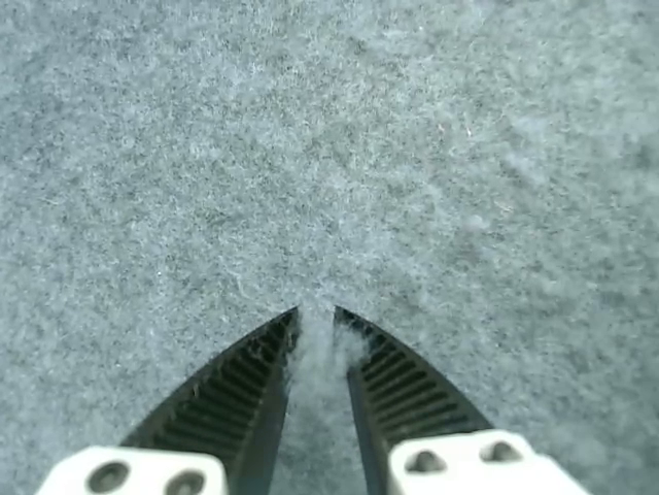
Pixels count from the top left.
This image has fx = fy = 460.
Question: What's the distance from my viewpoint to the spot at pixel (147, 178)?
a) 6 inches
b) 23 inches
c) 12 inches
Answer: a) 6 inches

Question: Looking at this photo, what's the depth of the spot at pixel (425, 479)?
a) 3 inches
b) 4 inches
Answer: a) 3 inches

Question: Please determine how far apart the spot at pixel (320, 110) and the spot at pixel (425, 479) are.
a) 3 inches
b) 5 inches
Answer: b) 5 inches

